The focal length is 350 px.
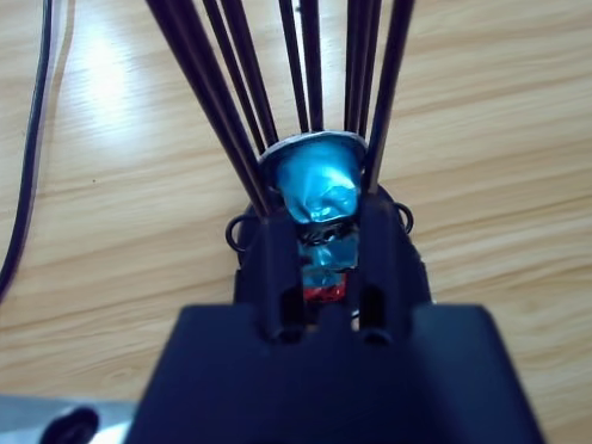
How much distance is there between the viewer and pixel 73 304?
24.1 cm

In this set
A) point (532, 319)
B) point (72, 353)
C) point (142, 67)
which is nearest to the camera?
point (532, 319)

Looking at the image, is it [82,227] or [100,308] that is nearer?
[100,308]

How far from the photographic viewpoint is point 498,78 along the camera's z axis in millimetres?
275

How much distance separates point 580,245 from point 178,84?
325 mm

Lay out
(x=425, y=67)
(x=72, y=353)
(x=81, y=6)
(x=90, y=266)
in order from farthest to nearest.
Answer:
(x=81, y=6) → (x=425, y=67) → (x=90, y=266) → (x=72, y=353)

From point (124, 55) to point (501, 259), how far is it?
0.343 m

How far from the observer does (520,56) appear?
0.922 ft

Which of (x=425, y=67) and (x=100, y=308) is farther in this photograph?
(x=425, y=67)

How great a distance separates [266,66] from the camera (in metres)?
0.302

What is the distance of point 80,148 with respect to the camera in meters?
0.287

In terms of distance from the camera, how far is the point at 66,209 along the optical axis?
268 mm

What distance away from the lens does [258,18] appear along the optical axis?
323 mm

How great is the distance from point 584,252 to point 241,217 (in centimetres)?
23.0

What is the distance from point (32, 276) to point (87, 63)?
0.184 meters

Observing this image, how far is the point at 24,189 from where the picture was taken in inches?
10.68

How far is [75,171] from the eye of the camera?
280 millimetres

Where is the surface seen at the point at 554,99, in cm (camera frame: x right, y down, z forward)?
(20.5, -9.8, 26.2)

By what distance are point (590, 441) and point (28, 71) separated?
1.605ft

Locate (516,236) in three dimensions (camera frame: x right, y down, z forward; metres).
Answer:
(0.149, 0.010, 0.226)

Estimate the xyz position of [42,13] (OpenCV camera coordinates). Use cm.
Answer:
(-23.9, -19.7, 35.3)

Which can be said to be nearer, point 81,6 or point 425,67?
point 425,67

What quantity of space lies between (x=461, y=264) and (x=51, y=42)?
391mm
